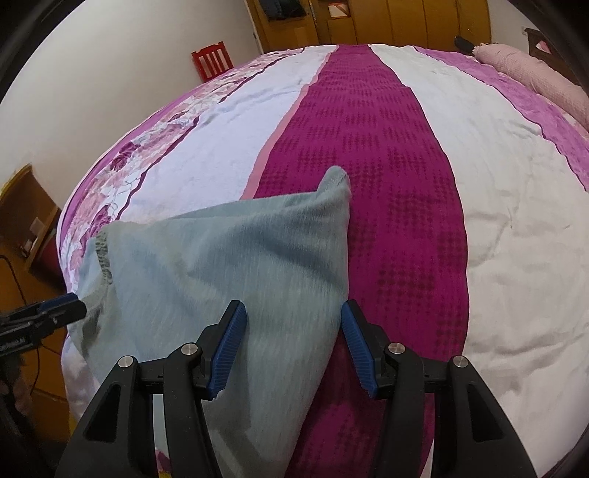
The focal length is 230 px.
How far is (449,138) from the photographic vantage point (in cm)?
18.3

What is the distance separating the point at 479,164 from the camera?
154mm

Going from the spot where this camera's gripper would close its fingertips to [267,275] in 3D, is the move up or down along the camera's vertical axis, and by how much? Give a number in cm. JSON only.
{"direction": "up", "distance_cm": 2.0}

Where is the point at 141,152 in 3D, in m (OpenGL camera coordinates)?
(-0.328, 0.200, -0.370)

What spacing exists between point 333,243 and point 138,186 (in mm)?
308

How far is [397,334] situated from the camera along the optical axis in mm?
112

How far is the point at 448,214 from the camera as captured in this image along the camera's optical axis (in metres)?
0.136

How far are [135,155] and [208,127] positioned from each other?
0.201 metres

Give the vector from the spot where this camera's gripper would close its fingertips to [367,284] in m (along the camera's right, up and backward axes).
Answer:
(0.043, 0.013, -0.001)

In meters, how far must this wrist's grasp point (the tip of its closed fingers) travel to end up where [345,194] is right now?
0.073

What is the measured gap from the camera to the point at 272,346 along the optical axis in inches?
4.11

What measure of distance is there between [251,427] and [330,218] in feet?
0.400

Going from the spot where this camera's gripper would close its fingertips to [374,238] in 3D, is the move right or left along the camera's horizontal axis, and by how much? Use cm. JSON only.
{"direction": "right", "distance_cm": 5.2}

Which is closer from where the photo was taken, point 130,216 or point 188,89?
point 130,216

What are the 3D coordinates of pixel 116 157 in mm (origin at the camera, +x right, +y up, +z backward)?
(-424, 211, -382)

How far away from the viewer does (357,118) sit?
0.763ft

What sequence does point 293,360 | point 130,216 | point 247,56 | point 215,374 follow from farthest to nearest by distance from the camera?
1. point 247,56
2. point 130,216
3. point 293,360
4. point 215,374

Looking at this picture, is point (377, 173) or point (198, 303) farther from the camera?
point (377, 173)

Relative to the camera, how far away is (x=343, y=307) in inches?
4.32

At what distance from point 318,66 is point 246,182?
0.529 meters

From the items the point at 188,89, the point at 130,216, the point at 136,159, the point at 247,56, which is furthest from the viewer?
the point at 247,56

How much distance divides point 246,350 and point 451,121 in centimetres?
32.0

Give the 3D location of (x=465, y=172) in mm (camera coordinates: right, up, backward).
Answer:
(152, 65, -152)

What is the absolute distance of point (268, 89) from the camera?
0.370m

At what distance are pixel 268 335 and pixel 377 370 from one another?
2.32 inches

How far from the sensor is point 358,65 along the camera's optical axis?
0.432 m
